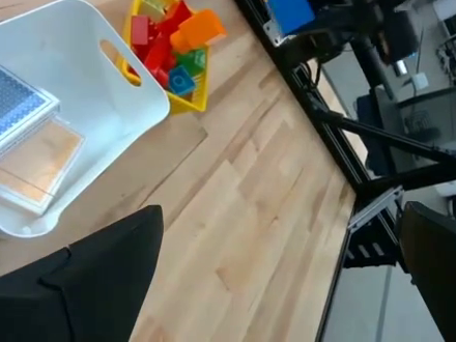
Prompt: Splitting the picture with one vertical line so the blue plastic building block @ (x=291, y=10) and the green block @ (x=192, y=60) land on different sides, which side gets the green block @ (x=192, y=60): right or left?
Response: Left.

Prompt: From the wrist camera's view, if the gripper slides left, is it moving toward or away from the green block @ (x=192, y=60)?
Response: Toward.

